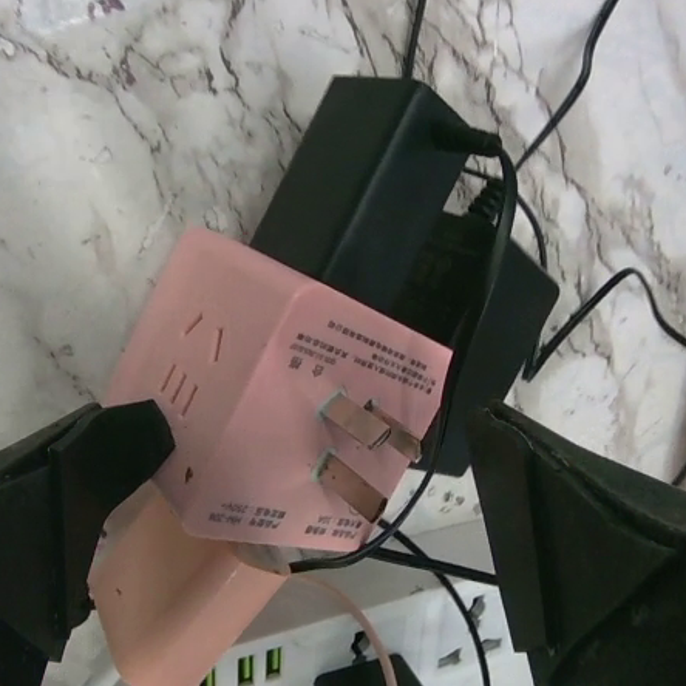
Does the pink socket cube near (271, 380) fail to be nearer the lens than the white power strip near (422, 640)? no
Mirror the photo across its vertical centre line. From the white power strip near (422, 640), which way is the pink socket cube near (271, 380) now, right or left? right
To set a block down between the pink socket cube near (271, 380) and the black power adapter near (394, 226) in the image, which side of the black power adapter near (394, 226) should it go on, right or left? left
